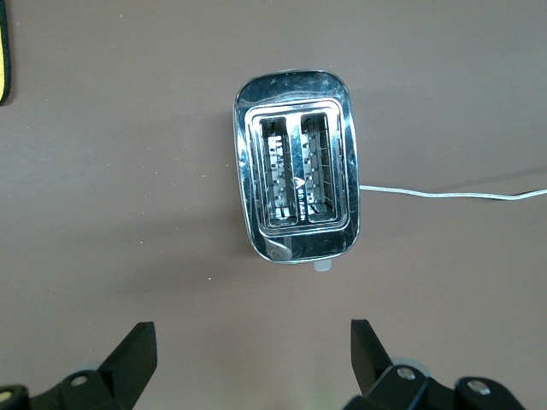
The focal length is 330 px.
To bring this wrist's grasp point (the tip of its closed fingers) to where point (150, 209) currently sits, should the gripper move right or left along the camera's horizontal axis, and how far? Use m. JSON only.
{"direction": "left", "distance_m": 0.221}

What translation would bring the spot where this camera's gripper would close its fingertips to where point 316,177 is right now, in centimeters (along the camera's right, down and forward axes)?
(7.3, -10.4, 34.3)

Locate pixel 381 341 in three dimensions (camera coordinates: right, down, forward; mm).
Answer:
(211, 270, 657)

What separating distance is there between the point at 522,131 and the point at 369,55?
1.034 ft

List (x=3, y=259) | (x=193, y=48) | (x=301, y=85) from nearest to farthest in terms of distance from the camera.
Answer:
(x=301, y=85), (x=193, y=48), (x=3, y=259)

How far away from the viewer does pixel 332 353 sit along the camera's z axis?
0.66 meters

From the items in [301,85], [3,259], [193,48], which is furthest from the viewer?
[3,259]

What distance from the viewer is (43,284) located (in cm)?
63.1

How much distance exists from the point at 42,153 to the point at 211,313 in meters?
0.43

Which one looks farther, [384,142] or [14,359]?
[14,359]

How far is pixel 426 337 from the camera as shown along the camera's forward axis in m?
0.66

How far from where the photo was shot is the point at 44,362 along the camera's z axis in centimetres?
65.4

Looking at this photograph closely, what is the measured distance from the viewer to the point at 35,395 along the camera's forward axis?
26.04 inches

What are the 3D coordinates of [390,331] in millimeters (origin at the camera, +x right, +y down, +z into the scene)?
(228, 250, 654)

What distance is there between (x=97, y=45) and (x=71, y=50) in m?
0.05

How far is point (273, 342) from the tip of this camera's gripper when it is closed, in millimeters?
535

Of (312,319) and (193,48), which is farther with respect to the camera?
(312,319)

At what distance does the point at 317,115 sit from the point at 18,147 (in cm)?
54.7

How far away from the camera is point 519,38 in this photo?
57.8 centimetres

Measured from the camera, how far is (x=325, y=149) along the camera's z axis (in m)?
0.46

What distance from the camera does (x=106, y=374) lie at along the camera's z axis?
0.11 metres

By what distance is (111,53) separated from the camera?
1.890 ft

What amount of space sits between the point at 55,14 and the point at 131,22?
13.1cm

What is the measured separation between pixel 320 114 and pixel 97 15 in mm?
449

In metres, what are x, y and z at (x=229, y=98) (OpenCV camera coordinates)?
(-0.082, -0.192, 0.588)

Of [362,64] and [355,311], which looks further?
[355,311]

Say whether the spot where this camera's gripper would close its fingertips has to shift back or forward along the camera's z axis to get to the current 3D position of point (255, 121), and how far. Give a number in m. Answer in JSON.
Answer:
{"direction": "forward", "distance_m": 0.255}
